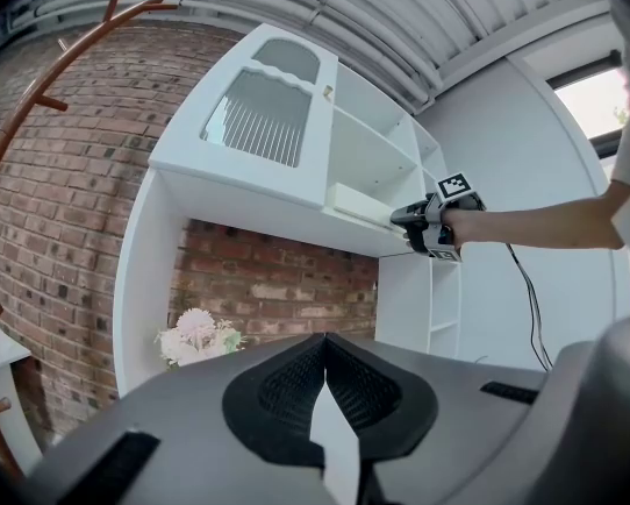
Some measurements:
**Question:** how far between the point at <452, 134> and the point at <279, 305>
1) 161.7 centimeters
2) 90.7 centimeters
**Answer:** 1

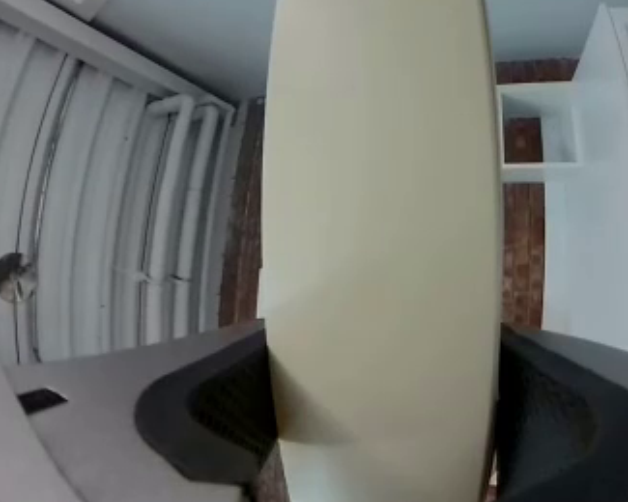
**Question:** how far between the board at <387, 238> and the point at <246, 219>
1) 183.1 centimeters
2) 92.6 centimeters
**Answer:** 1

